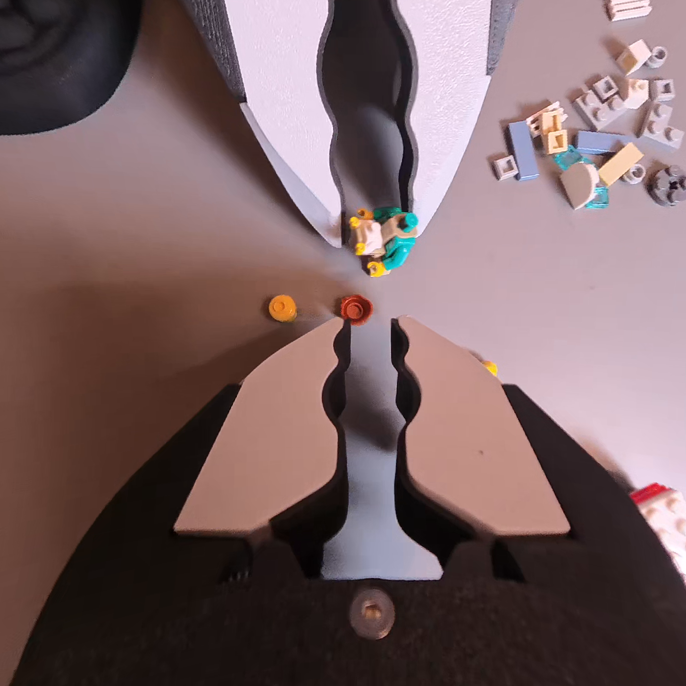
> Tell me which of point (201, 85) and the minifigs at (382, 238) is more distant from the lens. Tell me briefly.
Ranking point (201, 85) and the minifigs at (382, 238) by depth, the farther comes out as point (201, 85).
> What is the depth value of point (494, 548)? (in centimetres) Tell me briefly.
Point (494, 548) is at a depth of 6.0 cm.
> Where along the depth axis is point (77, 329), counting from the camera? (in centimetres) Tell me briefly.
The distance from the camera to point (77, 329) is 16.0 cm.
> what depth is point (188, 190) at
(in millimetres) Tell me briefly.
The camera sees point (188, 190) at a depth of 162 mm.
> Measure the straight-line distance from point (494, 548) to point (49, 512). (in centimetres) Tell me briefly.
A straight line from point (494, 548) to point (49, 512) would be 16.9 cm long.
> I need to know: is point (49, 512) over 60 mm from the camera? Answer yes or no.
yes
